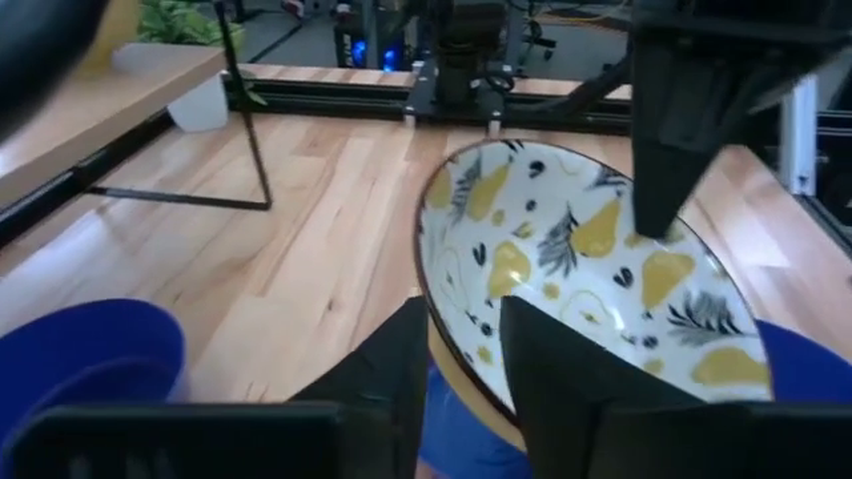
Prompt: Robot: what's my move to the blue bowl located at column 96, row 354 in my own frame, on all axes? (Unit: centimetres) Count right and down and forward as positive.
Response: -22.1, +10.3, +13.2

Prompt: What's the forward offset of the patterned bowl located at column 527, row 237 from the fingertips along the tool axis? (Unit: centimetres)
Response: 8.6

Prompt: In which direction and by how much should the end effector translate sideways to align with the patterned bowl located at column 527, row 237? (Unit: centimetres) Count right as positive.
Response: +3.4

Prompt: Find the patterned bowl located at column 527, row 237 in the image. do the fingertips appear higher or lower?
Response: lower

